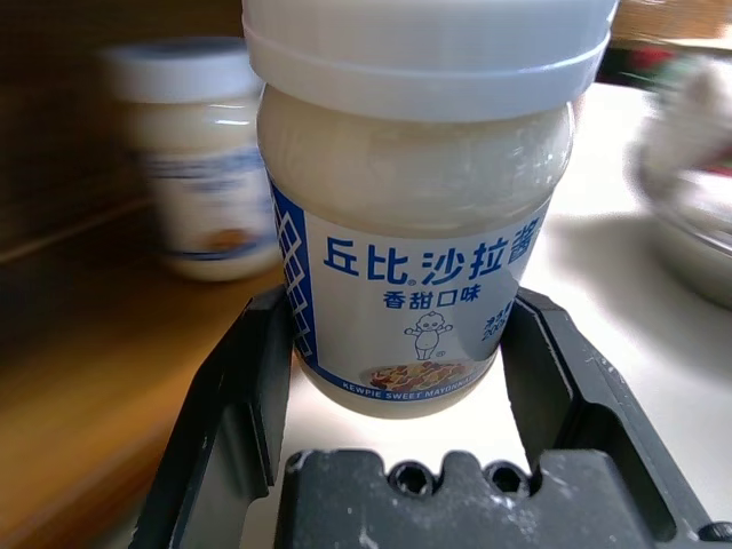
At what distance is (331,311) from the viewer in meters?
0.083

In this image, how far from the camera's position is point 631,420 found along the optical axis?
0.220ft

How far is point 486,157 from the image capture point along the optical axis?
6.2 centimetres

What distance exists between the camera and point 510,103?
0.057m

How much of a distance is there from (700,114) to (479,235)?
228mm

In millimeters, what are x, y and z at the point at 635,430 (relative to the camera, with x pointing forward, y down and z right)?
(66, 23, 40)

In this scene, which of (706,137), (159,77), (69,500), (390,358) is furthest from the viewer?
(706,137)

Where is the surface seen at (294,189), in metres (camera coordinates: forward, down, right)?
(0.069, -0.014, -0.011)

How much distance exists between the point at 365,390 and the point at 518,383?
33mm

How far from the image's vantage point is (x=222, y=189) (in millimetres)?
179

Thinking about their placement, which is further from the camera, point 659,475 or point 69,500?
point 69,500

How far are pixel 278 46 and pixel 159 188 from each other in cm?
13.9

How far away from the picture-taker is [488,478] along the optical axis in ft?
0.197

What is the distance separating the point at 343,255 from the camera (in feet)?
0.236

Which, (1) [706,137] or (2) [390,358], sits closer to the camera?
(2) [390,358]

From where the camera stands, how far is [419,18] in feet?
0.165

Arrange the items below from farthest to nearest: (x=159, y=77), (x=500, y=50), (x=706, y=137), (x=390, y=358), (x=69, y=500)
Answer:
(x=706, y=137) → (x=159, y=77) → (x=69, y=500) → (x=390, y=358) → (x=500, y=50)

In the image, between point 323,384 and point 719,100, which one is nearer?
point 323,384

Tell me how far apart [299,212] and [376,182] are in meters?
0.015

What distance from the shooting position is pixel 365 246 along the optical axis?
6.9cm

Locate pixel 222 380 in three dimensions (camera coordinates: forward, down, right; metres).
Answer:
(0.076, 0.018, -0.024)

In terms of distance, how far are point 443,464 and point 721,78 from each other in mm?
263
